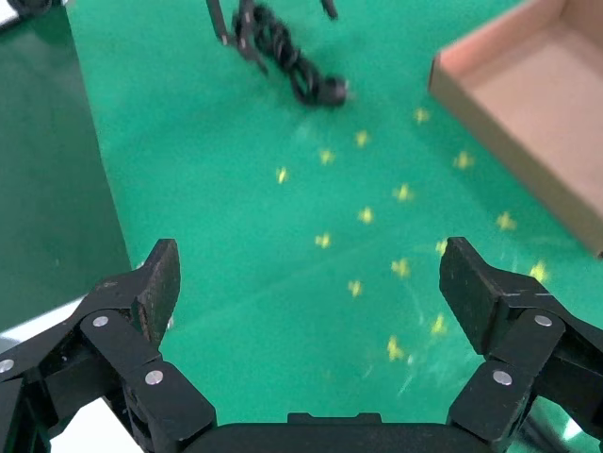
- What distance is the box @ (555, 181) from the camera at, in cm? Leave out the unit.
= 36.6
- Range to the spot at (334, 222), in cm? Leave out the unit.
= 38.7
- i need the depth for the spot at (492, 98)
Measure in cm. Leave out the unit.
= 42.9
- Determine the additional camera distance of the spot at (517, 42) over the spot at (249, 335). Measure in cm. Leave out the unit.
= 10.6
